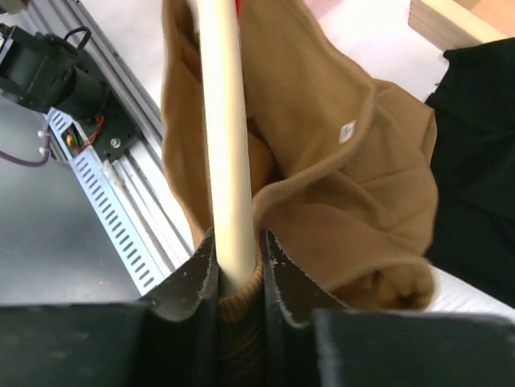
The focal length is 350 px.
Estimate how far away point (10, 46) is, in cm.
35.7
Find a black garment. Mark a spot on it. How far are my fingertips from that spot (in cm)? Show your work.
Where the fingertips would meet: pixel (244, 235), depth ~ 14.9 cm
Black garment: pixel (485, 99), depth ~ 31.8 cm
Ahead = object depth - fingertip depth = 31.8 - 14.9 = 16.9 cm
Right of the fingertips ~ 21.9 cm
Down from the fingertips ~ -10.1 cm
Distance = sqrt(ahead**2 + right**2 + down**2) = sqrt(16.9**2 + 21.9**2 + (-10.1)**2) = 29.4 cm
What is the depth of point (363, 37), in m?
0.391
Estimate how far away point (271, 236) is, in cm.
13.1
